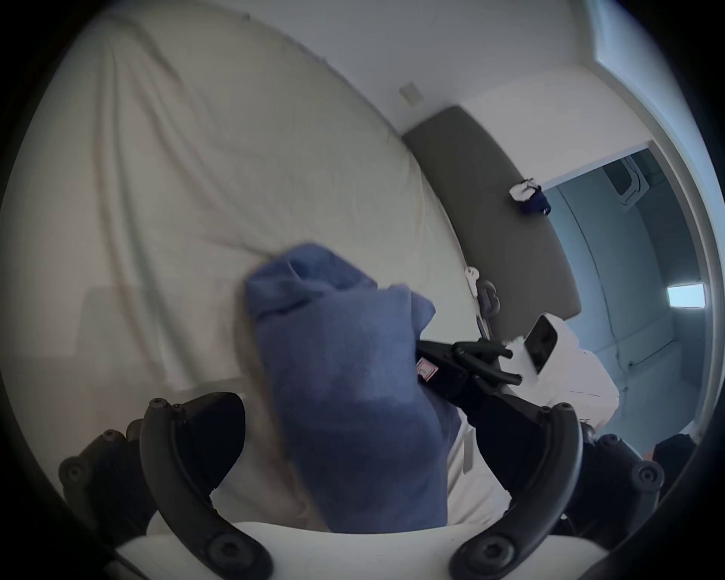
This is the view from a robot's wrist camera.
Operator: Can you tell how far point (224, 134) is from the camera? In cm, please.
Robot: 13.0 centimeters.
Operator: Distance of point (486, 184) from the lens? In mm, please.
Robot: 922 millimeters.
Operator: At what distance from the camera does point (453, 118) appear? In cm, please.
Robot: 102.0 centimeters.
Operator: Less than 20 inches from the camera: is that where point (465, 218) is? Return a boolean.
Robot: False
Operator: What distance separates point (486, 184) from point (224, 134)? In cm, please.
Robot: 118.4 centimeters.
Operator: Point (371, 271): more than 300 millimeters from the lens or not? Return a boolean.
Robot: False
